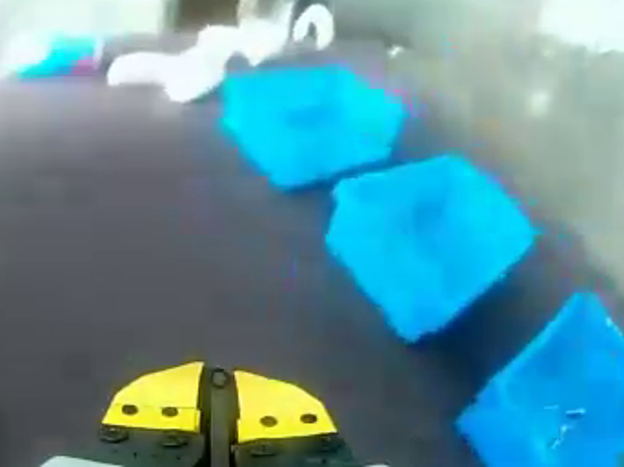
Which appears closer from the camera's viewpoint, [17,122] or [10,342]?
[10,342]

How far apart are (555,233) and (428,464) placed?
0.35 m

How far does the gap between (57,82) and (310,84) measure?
1.013ft

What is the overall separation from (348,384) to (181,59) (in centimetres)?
37.9

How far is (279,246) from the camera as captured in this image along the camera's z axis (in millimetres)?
284

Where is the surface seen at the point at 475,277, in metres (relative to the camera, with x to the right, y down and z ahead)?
(0.145, 0.041, 0.319)

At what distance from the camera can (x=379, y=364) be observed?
0.773 ft

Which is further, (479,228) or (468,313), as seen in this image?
(479,228)

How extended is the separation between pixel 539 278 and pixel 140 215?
14.72 inches

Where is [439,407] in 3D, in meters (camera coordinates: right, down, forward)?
(0.086, 0.112, 0.222)

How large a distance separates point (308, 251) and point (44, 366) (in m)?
0.20

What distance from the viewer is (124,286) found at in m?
0.22

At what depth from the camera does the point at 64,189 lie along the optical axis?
25.8cm

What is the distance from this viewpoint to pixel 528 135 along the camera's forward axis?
0.47 meters

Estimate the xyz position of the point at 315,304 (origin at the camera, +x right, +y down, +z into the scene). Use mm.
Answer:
(3, 47, 256)

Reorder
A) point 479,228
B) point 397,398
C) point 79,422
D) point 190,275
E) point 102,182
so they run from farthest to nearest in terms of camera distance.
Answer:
point 479,228, point 102,182, point 190,275, point 397,398, point 79,422

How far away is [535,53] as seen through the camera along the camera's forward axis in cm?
42.1

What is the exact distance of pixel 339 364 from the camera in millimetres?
228

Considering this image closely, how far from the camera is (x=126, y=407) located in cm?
7.6

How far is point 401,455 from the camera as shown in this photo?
0.19m

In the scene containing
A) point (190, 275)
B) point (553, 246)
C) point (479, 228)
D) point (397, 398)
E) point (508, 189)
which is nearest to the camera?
point (397, 398)

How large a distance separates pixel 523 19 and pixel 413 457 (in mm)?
520

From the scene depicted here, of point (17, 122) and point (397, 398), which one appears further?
point (17, 122)
